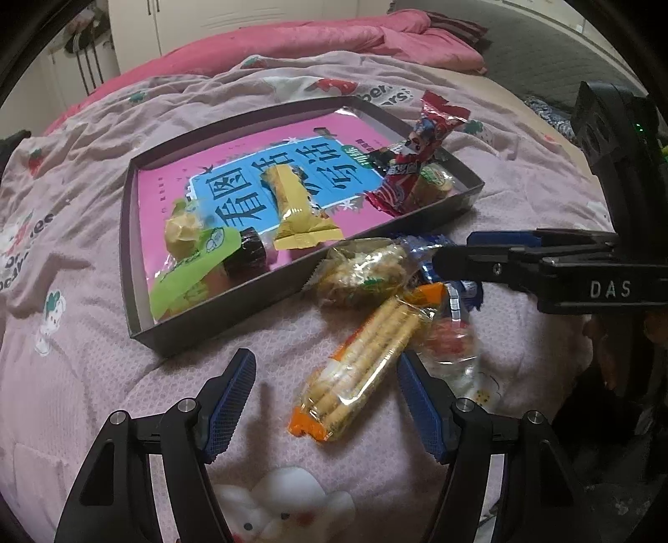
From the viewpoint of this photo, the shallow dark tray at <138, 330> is 11.6 centimeters away.
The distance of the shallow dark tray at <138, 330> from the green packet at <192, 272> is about 4.8 centimeters.
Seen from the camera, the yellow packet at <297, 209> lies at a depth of 14.7 centimeters.
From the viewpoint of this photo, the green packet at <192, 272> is 13.5 centimeters away.
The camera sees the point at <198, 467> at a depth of 4.8 centimeters.
